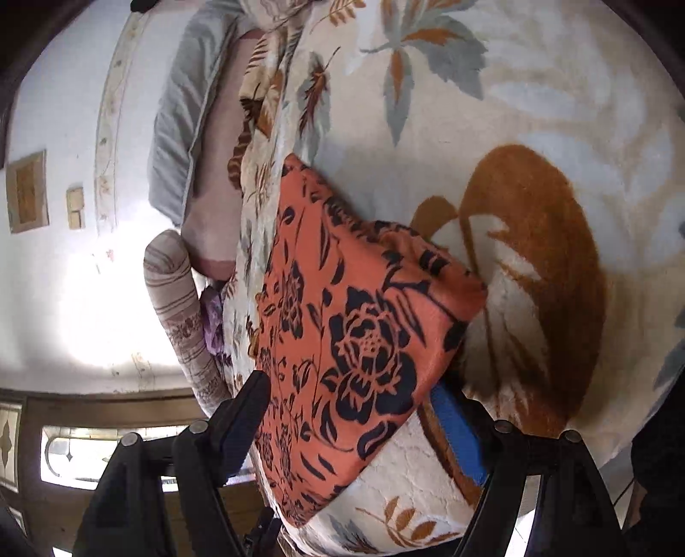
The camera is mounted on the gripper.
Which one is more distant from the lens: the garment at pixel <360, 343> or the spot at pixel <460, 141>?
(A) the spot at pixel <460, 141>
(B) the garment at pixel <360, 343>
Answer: (B) the garment at pixel <360, 343>
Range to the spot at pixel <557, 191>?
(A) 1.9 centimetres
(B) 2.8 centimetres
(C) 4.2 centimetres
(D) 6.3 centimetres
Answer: (D) 6.3 centimetres
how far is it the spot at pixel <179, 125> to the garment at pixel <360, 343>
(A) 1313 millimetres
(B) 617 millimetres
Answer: (B) 617 millimetres
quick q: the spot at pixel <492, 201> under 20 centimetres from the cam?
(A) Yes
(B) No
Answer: (A) Yes
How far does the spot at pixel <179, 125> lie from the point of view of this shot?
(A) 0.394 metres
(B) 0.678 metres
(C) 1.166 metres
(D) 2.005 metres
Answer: (A) 0.394 metres
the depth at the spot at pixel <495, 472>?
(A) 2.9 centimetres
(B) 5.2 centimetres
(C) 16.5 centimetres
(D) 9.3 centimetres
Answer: (B) 5.2 centimetres
